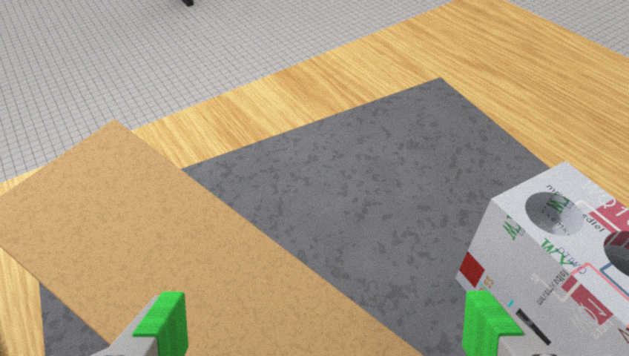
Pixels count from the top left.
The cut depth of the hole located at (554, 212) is 0.5 in.
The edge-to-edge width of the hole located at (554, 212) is 0.9 in.
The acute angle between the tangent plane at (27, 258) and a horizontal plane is 16 degrees.
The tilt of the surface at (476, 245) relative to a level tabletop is 90 degrees.
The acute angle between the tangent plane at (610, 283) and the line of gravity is 90 degrees.
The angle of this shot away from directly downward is 42 degrees.
